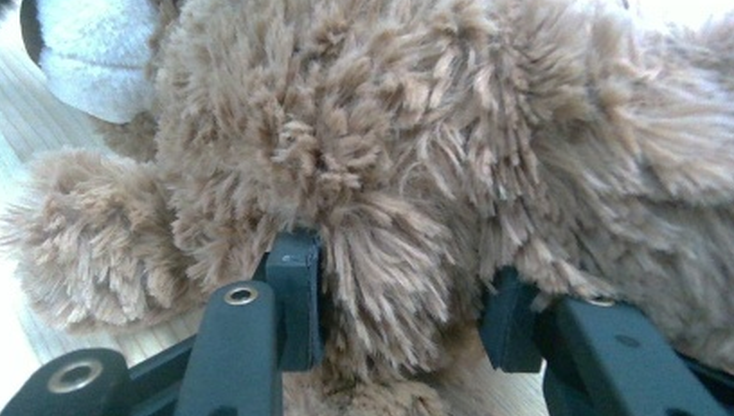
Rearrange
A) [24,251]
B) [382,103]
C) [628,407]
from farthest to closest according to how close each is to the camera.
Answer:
1. [24,251]
2. [382,103]
3. [628,407]

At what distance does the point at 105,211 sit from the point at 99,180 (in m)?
0.011

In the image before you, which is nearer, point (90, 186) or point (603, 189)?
point (603, 189)

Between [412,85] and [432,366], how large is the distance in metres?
0.056

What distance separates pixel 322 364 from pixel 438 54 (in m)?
0.066

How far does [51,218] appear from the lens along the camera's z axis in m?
0.098

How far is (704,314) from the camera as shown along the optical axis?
0.064 meters

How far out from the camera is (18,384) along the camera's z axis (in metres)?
0.116

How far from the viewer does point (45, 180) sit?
0.103 m

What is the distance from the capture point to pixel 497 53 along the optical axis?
0.218ft

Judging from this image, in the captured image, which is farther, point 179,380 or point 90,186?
point 90,186

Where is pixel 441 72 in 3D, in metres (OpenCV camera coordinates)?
(0.013, -0.023, 0.068)

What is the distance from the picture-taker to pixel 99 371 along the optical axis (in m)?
0.054

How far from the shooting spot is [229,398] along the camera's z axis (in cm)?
4.9

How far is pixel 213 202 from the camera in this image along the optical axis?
8.9cm

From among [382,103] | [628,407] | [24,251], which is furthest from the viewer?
[24,251]

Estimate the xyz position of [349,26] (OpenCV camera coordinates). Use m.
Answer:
(-0.003, -0.033, 0.072)

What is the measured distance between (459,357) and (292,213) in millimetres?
50

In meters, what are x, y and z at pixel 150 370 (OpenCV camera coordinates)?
(-0.034, 0.025, 0.060)

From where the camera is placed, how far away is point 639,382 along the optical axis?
2.05 inches

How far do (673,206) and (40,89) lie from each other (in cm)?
30.8

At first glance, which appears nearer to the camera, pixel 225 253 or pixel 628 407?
pixel 628 407
